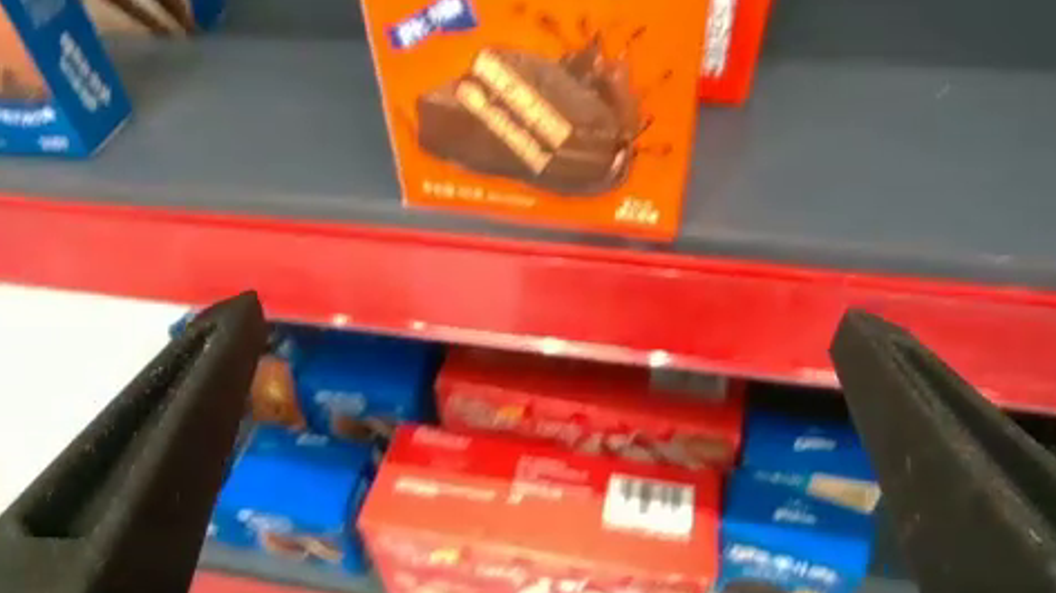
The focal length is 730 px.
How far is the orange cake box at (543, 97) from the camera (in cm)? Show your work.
Physical size ≈ 10.3 cm
Opposite edges: (383, 97), (696, 97)
Size in pixels = 696 − 383 = 313 px
Distance from the camera = focal length × physical size ÷ size in pixels = 730 × 10.3 ÷ 313 = 24.0 cm
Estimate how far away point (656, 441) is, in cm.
54.5
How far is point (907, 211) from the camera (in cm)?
26.1
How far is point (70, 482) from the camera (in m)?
0.084
